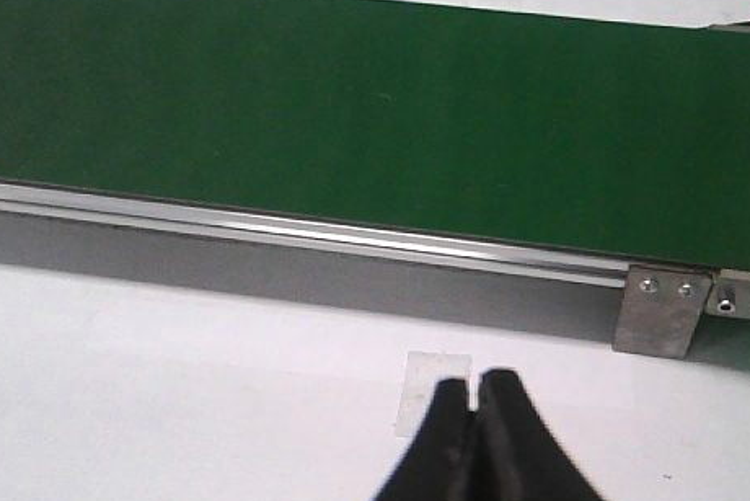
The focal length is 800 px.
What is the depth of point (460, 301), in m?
0.396
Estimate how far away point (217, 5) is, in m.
0.425
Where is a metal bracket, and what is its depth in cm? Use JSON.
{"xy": [664, 297], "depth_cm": 33.8}
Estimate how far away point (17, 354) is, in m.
0.378
